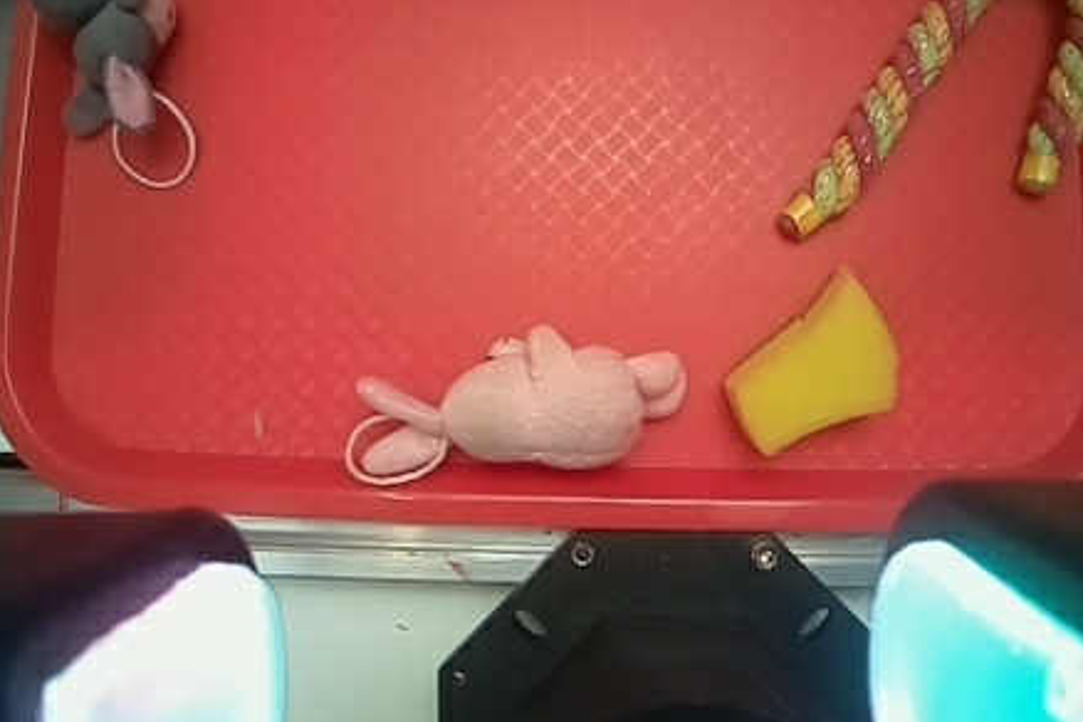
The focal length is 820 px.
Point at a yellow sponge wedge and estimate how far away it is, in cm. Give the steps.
Location: (814, 374)
Edge pixels: (753, 447), (884, 322)
Span in the image = sqrt((884 - 753)^2 + (447 - 322)^2) = 181 px
Real span ≈ 6.5 cm
Distance = focal length * real span / span in the image = 820 * 6.5 / 181 = 29.4 cm
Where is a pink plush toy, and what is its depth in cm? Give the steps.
Location: (540, 404)
Edge pixels: (367, 405), (686, 392)
Span in the image = sqrt((686 - 367)^2 + (405 - 392)^2) = 319 px
Real span ≈ 11.5 cm
Distance = focal length * real span / span in the image = 820 * 11.5 / 319 = 29.6 cm
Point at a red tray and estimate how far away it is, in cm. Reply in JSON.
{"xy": [540, 80], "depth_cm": 31.8}
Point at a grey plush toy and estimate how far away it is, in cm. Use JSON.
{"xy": [105, 21], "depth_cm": 29.8}
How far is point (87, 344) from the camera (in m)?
0.31
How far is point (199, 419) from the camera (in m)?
0.31
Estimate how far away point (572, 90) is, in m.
0.32
